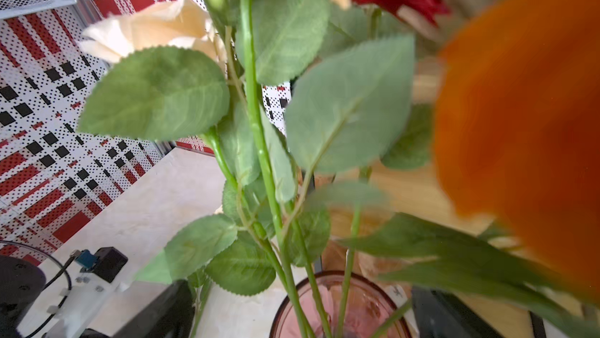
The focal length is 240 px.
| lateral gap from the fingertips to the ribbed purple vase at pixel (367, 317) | 51 mm right |
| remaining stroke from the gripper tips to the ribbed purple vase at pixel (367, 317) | 55 mm |
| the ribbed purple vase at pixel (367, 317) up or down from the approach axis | down |
